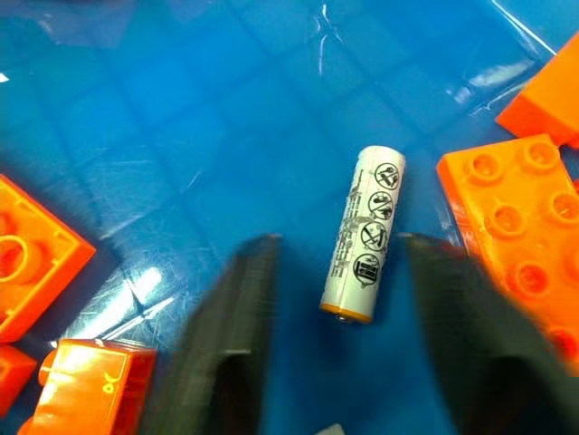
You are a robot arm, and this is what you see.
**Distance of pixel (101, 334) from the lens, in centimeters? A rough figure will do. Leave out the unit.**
10

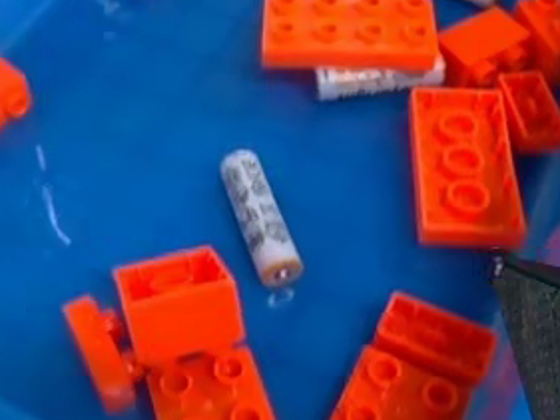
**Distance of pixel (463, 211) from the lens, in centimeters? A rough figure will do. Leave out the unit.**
25

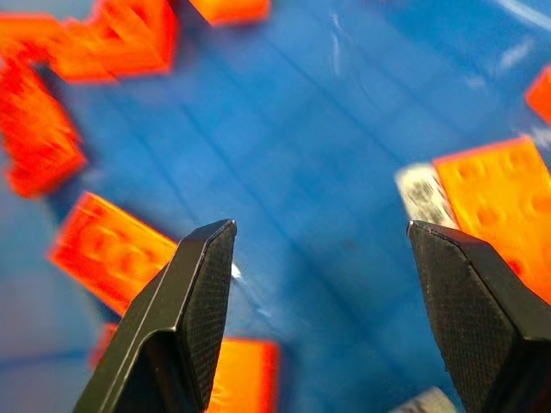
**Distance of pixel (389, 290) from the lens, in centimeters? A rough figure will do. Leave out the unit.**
12

